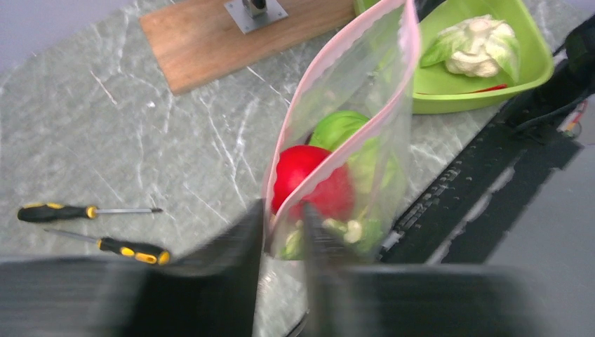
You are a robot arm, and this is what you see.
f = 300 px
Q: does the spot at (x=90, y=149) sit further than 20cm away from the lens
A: Yep.
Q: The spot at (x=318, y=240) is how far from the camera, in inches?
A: Around 3.7in.
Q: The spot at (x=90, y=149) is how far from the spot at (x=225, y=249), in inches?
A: Around 21.0in.
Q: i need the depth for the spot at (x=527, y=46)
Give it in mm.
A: Around 497mm.
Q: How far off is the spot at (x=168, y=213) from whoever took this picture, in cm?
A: Around 45.6cm.
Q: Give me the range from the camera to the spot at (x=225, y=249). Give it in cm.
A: Around 8.5cm.
